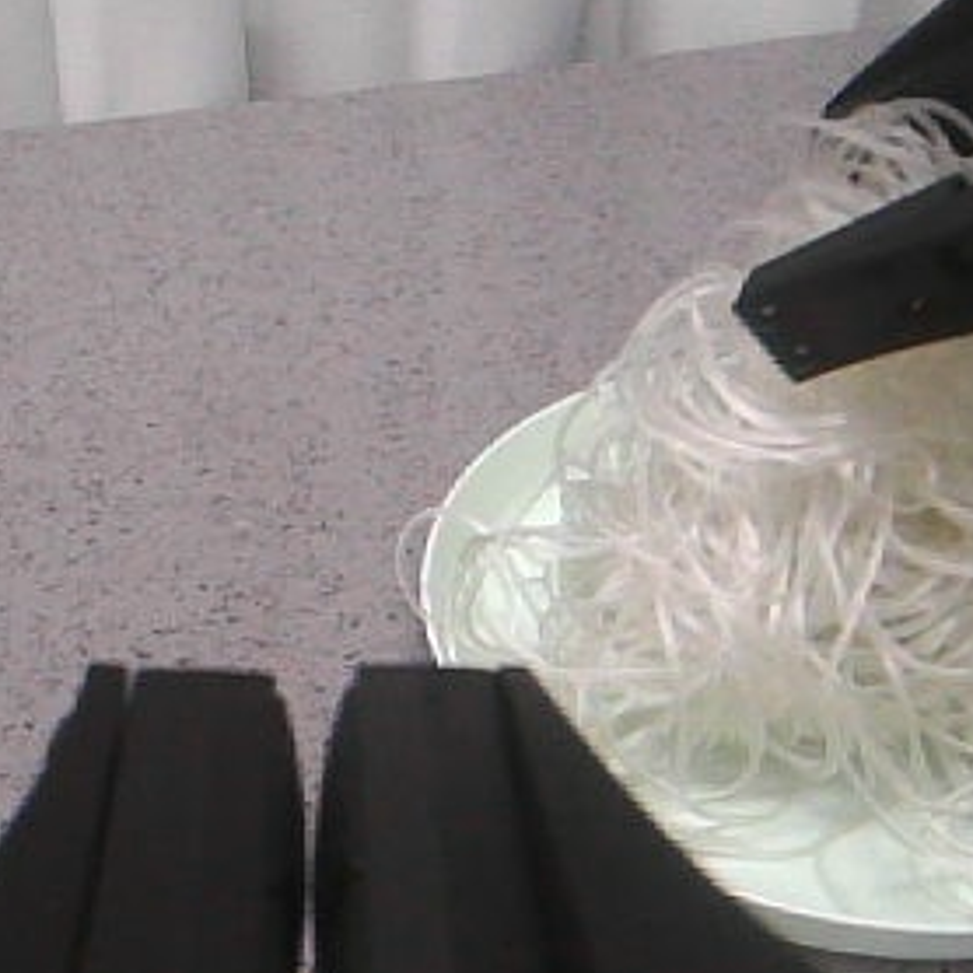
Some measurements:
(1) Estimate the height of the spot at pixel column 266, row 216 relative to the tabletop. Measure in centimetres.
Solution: 0.0
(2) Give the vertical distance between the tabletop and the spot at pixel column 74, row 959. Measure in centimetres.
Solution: 20.3
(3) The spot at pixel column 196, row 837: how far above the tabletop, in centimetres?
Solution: 19.9
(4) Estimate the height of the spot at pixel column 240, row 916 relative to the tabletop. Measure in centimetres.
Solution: 20.0
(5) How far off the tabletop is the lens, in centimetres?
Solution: 27.1
